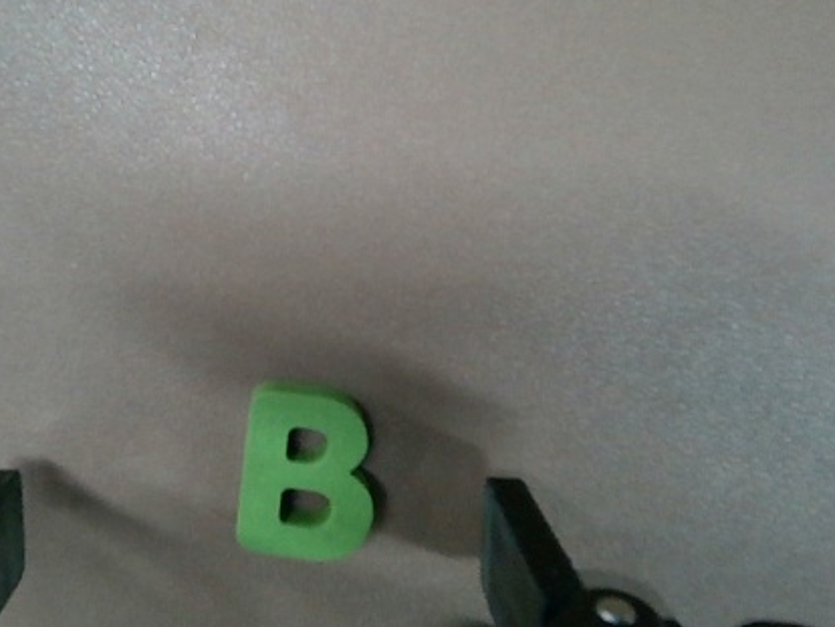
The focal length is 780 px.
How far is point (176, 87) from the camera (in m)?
0.147
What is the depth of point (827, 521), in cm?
14.8
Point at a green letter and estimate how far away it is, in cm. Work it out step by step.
Pixel: (325, 533)
Opposite edges: (301, 556), (318, 388)
Size in pixels = √((318 - 301)² + (556 - 388)²) = 169 px
Physical size ≈ 3.2 cm
Distance from the camera = focal length · physical size / size in pixels = 780 · 3.2 / 169 = 14.8 cm
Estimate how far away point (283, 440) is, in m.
0.144
